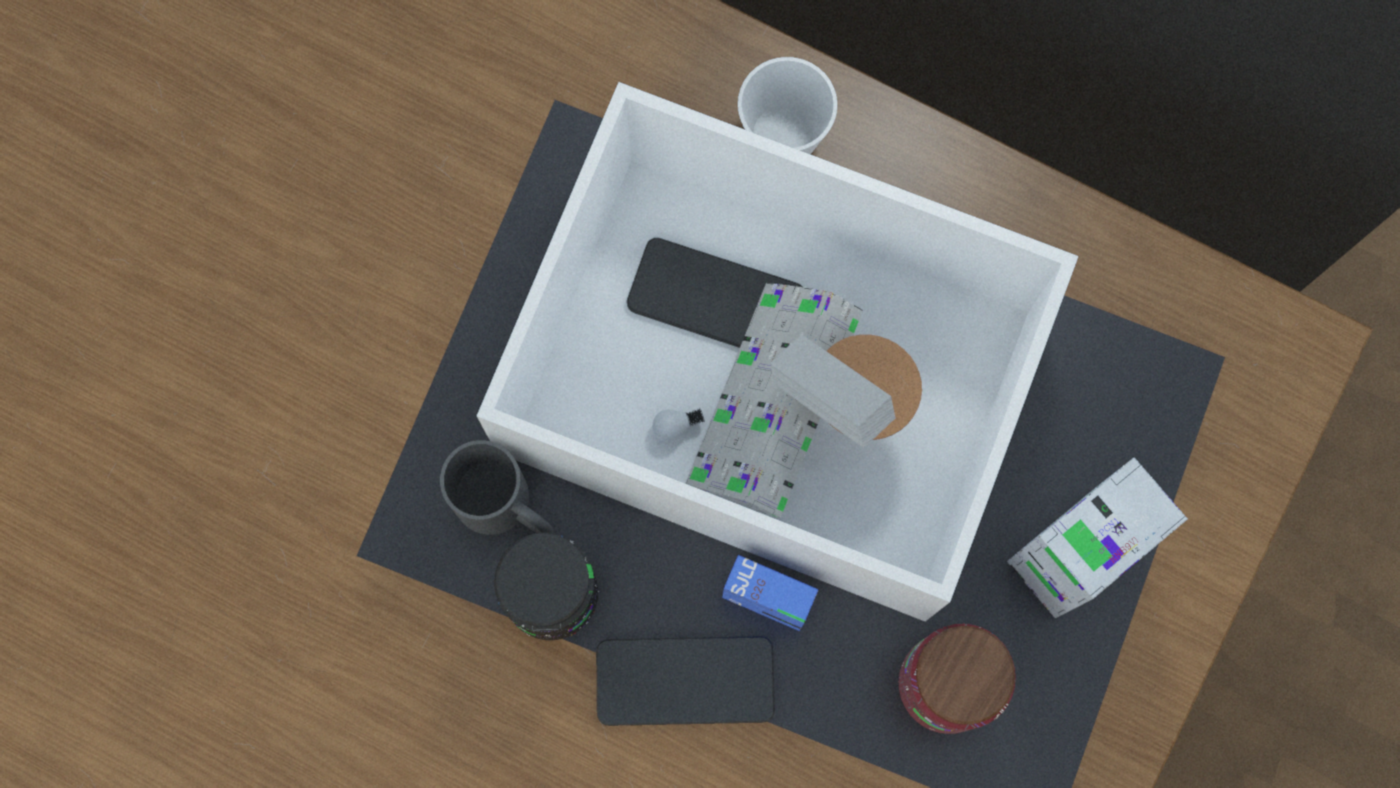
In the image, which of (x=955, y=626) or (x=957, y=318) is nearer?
(x=955, y=626)

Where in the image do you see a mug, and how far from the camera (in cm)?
(488, 489), 178.5 cm

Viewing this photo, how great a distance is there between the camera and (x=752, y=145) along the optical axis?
1675 mm

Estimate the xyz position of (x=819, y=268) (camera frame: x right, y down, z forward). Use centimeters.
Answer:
(10.6, -11.2, 182.7)

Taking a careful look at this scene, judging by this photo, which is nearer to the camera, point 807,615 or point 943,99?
point 807,615

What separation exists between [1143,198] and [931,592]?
90.9 cm

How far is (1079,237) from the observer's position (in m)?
1.838

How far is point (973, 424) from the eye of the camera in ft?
5.906

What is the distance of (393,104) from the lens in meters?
1.859

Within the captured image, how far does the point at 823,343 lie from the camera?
1.716 m

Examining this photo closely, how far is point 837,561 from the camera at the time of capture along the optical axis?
1628mm

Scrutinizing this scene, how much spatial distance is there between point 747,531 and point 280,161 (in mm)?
557

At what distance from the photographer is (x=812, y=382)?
5.423 feet

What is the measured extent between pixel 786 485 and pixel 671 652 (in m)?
0.179

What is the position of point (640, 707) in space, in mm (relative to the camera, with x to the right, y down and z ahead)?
(-51, 266, 1744)

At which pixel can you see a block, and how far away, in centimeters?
(833, 391), 164.4 centimeters

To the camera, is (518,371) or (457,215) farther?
(457,215)

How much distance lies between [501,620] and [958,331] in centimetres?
47.4

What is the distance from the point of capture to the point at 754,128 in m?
1.852
